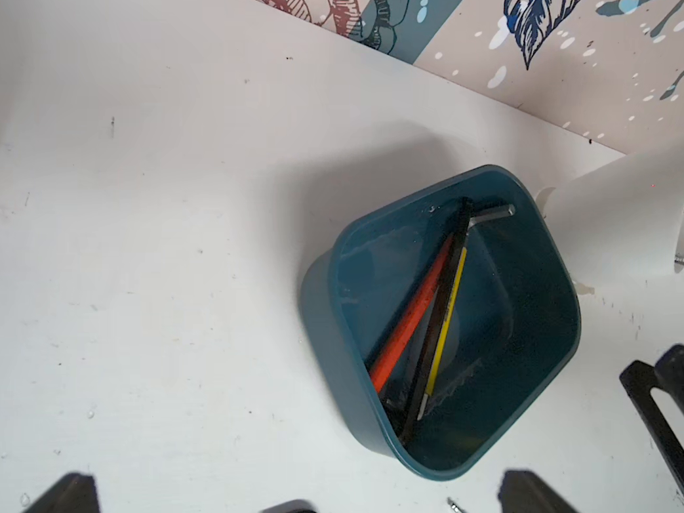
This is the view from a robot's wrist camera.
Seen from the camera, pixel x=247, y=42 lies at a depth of 362 millimetres.
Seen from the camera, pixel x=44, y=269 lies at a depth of 239 millimetres.
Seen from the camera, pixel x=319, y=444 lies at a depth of 311 millimetres.
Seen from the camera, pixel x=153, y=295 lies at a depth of 271 millimetres.
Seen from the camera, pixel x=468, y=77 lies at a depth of 527 millimetres.
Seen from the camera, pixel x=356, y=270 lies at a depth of 365 millimetres.
